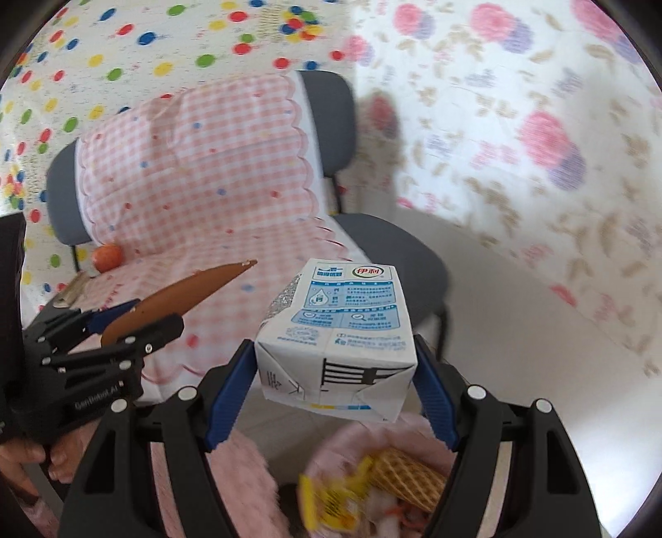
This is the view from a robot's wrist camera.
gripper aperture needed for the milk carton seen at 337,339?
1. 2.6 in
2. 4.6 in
1.
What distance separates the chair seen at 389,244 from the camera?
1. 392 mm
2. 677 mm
1.
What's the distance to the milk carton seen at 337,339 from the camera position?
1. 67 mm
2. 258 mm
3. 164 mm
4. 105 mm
4.
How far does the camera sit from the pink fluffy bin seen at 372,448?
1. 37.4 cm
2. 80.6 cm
1.
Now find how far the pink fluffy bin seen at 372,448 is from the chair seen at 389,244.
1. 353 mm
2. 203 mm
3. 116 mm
1.
